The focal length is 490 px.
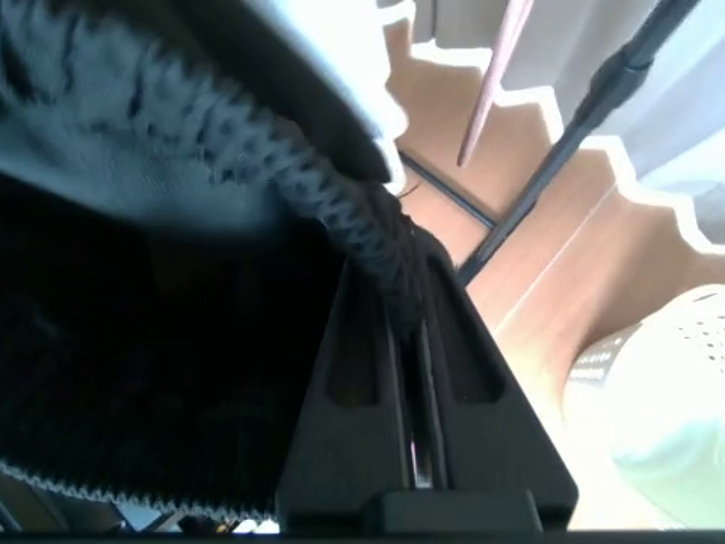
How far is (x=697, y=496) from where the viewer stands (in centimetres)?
93.9

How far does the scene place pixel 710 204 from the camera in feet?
3.488

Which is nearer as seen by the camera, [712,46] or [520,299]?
[712,46]

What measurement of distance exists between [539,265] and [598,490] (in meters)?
0.515

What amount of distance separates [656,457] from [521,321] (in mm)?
397

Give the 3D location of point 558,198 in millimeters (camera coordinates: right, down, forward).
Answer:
(469, -176, 1183)

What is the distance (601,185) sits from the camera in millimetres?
1177

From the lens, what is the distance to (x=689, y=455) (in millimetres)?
1032

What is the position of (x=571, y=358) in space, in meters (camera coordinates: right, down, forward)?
(0.479, 0.199, 1.130)

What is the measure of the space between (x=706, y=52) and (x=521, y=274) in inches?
21.66

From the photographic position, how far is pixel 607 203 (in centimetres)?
116.9

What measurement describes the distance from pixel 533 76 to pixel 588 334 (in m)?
0.605

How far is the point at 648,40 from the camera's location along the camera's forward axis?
1.071 feet

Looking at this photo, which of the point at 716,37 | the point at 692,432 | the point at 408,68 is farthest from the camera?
the point at 408,68

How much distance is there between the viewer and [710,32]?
29.74 inches

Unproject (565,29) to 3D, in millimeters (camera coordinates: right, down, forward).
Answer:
(394, -471, 952)

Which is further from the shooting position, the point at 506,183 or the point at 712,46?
the point at 506,183

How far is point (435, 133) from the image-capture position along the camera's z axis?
123.7cm

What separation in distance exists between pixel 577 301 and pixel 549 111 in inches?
18.30

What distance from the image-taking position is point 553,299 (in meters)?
1.152

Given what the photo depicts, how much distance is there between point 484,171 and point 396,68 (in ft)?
1.146

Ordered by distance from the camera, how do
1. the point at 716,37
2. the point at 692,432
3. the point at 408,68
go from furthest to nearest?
1. the point at 408,68
2. the point at 692,432
3. the point at 716,37

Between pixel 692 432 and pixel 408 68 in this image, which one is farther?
pixel 408 68
